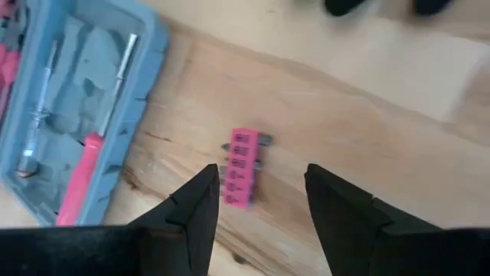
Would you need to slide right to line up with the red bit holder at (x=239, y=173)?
no
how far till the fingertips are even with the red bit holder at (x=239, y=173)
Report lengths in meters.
0.043 m in the pointing direction.
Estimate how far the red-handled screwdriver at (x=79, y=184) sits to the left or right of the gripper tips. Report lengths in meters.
Approximately 0.142 m left.
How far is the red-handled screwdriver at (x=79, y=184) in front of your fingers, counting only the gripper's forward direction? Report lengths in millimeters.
About 74 mm, forward only.
